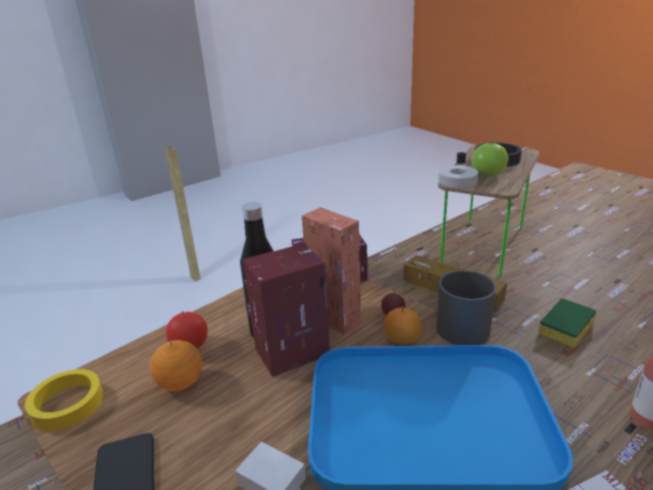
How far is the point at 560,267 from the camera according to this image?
3.271ft

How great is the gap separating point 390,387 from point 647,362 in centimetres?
32.9

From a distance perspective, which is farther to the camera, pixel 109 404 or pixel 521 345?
pixel 521 345

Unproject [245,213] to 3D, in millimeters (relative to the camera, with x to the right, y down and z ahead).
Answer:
(-121, -46, 746)

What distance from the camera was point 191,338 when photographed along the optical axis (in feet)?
2.581

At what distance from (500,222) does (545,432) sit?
0.642 meters

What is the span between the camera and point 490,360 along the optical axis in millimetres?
761

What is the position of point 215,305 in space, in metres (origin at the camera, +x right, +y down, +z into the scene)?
(-0.207, 0.113, 0.933)

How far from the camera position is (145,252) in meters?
2.731

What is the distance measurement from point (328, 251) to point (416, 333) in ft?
0.620

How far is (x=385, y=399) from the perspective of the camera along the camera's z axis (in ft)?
2.300

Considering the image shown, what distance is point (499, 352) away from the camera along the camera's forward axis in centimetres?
76.7

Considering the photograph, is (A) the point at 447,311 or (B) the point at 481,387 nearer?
(B) the point at 481,387

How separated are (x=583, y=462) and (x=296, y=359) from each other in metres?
0.399

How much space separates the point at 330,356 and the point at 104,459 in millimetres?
334

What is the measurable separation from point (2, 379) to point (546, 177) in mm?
2024

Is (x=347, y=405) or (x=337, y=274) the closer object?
(x=347, y=405)

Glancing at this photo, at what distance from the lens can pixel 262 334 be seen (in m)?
0.740

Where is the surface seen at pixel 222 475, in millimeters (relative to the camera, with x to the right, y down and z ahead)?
(-126, 280, 608)

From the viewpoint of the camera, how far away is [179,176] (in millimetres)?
2193

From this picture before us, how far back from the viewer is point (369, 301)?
3.023 feet
